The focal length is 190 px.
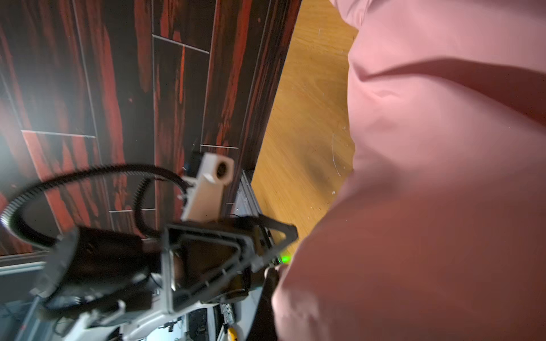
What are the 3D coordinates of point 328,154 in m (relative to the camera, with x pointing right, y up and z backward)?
(0.082, 0.021, -0.309)

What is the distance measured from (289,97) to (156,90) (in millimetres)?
307

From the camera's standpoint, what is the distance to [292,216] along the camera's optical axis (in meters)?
0.397

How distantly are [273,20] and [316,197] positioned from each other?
0.406 meters

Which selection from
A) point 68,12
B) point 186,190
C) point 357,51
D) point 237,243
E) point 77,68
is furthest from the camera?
point 77,68

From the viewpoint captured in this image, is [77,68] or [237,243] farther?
[77,68]

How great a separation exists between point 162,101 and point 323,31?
38.2 cm

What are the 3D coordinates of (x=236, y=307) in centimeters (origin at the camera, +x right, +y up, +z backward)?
(-14.7, -45.7, -67.1)

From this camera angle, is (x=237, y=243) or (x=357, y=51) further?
(x=357, y=51)

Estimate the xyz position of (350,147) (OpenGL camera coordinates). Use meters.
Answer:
(0.103, 0.028, -0.272)

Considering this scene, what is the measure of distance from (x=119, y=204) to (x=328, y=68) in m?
0.645

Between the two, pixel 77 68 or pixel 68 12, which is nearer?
pixel 68 12

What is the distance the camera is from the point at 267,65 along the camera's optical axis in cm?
50.7

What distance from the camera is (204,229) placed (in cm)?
15.3

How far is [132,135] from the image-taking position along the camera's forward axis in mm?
468

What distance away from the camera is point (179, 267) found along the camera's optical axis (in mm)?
153

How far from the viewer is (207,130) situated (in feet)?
1.769

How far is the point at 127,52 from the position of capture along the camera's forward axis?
38.3cm

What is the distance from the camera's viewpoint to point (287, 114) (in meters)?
0.421

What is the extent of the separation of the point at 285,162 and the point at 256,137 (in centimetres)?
22.6

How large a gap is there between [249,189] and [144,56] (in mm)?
400

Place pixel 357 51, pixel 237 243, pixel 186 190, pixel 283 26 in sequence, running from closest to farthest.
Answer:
pixel 237 243 < pixel 357 51 < pixel 186 190 < pixel 283 26

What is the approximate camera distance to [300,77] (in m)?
0.384
